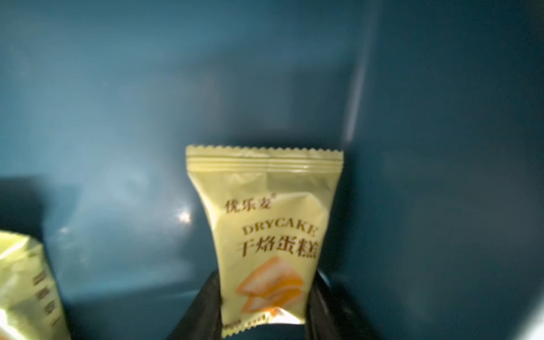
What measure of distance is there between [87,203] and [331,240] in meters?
0.110

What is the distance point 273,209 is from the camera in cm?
7.0

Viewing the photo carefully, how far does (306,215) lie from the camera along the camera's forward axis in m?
0.072

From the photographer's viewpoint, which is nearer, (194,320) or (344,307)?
(194,320)

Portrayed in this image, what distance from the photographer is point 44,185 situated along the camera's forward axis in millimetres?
72

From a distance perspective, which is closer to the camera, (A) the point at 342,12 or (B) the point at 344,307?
(A) the point at 342,12

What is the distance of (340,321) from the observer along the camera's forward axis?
0.203 feet

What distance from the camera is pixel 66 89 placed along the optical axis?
0.061 metres

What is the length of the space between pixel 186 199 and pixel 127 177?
2.3 cm

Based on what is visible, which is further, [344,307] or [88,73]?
[344,307]

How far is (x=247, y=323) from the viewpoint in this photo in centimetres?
7.9

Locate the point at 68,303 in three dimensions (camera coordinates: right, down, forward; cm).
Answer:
(-9.7, 6.1, 9.3)

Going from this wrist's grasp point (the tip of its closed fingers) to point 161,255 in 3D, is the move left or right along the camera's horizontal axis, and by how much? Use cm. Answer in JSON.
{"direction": "left", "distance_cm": 5.0}

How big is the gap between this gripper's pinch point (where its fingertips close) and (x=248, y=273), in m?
0.025

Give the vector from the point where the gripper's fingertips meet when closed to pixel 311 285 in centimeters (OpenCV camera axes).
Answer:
(1.9, -0.5, -1.5)

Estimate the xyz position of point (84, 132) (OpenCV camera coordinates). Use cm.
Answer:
(-6.3, -1.2, 6.6)

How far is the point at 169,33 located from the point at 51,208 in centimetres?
8.0

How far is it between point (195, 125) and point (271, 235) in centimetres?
4.8

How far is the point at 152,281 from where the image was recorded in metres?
0.095

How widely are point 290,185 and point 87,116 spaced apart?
7.3 centimetres

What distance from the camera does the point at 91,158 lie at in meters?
0.070

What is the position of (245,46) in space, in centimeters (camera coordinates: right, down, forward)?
(-0.6, -3.7, 6.2)

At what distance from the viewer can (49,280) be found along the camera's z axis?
0.287ft
